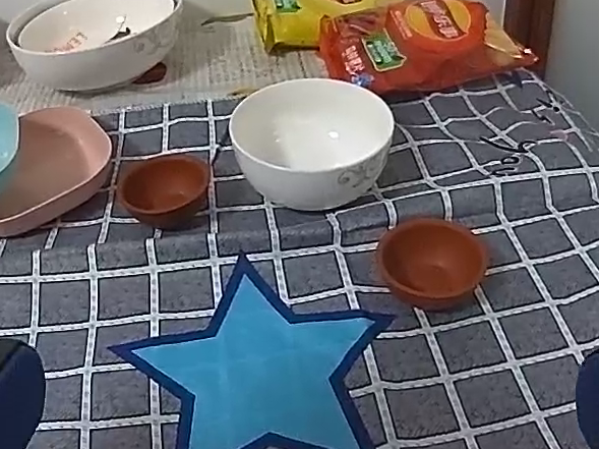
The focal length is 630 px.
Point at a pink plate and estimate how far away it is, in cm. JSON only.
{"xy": [64, 156], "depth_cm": 53.0}
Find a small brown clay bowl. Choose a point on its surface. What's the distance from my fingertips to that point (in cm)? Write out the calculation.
Where the fingertips would meet: pixel (316, 340), depth: about 12.9 cm
Small brown clay bowl: pixel (431, 262), depth: about 41.3 cm
Ahead = object depth - fingertip depth = 41.3 - 12.9 = 28.4 cm
Right of the fingertips: about 8.0 cm
Down from the fingertips: about 2.7 cm
Straight-line distance = sqrt(ahead^2 + right^2 + down^2) = sqrt(28.4^2 + 8.0^2 + 2.7^2) = 29.6 cm
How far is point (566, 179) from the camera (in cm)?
47.0
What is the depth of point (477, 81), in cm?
61.6
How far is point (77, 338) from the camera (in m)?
0.381
